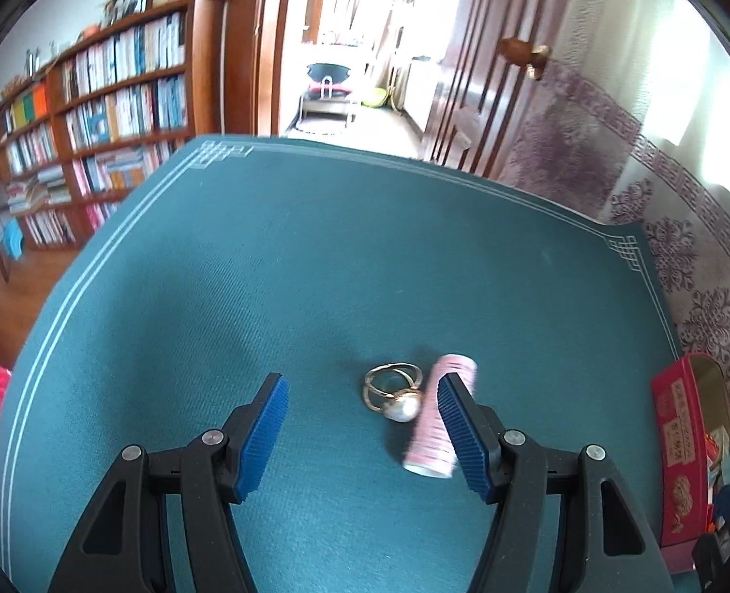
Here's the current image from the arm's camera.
Q1. Give me the depth of the teal white-bordered mat located at column 317, row 269. Answer in mm. A rough figure will do. Reply in plain English.
A1. The depth is 228 mm.

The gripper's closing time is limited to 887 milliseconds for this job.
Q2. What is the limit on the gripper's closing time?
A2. 887 milliseconds

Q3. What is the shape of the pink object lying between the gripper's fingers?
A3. A cylinder

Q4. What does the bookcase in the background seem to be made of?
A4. The bookcase seems to be made of wood.

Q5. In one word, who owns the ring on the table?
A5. Unknown

Q6. how far between the spot at column 409, row 96 and the teal white-bordered mat located at column 317, row 269
Answer in mm. A rough figure will do. Reply in plain English.
A6. 3999 mm

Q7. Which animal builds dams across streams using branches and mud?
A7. The beaver

Q8. Of the spot at column 250, row 182 and the spot at column 592, row 357, which one is farther from the camera? Reply in plain English.
A8. The spot at column 250, row 182 is deeper.

Q9. How far off is the spot at column 223, row 283 from whoever took this picture? Answer in mm. A rough figure will do. Reply in plain English.
A9. 206 mm, roughly.

